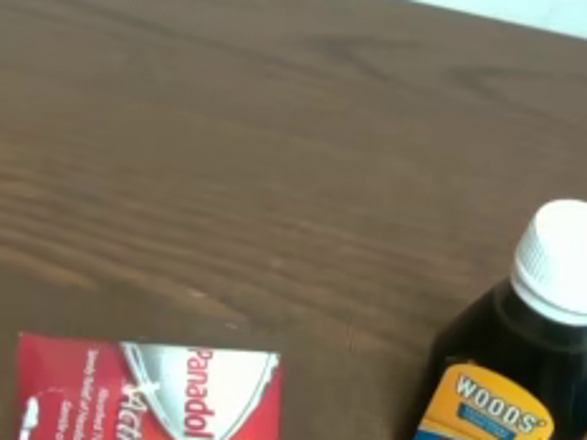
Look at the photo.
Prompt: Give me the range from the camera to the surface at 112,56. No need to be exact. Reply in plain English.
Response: The depth of the surface at 112,56 is 0.47 m.

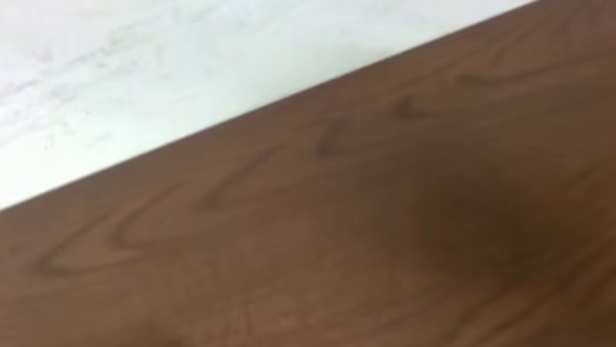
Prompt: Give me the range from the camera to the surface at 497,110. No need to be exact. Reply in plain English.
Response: The depth of the surface at 497,110 is 0.57 m.

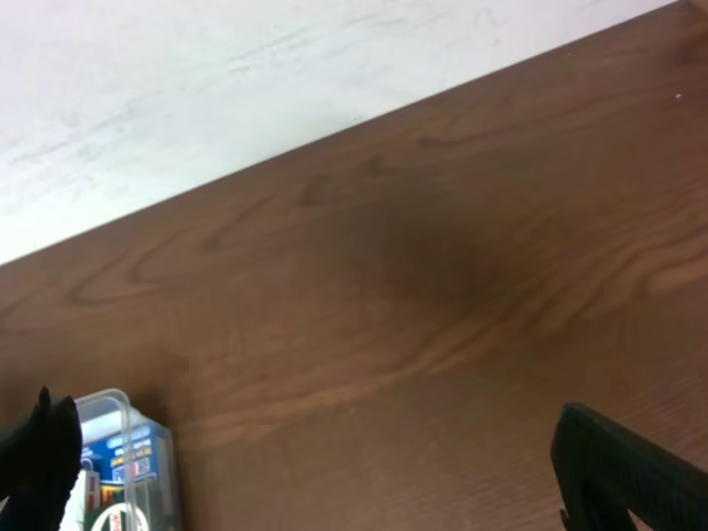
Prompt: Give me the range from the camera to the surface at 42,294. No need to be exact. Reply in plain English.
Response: The depth of the surface at 42,294 is 0.60 m.

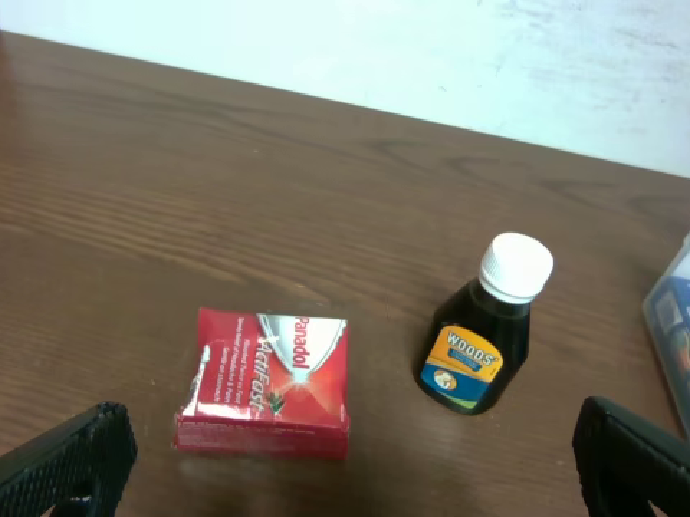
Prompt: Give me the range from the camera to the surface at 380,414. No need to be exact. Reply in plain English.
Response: The depth of the surface at 380,414 is 0.27 m.

